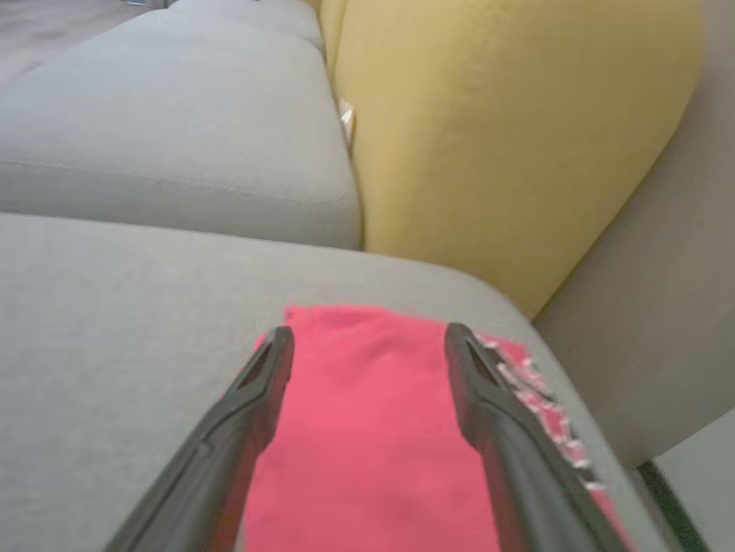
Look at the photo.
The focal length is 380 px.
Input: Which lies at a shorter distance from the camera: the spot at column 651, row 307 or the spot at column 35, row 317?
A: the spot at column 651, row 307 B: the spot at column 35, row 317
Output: B: the spot at column 35, row 317
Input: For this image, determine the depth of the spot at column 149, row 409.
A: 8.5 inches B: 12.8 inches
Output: A: 8.5 inches
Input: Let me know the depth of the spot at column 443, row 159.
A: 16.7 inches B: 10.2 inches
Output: A: 16.7 inches
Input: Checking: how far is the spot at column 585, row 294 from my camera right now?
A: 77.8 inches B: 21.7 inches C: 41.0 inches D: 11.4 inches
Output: B: 21.7 inches
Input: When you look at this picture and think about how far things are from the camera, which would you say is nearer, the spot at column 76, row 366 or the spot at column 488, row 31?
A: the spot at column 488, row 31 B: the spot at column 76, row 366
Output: B: the spot at column 76, row 366
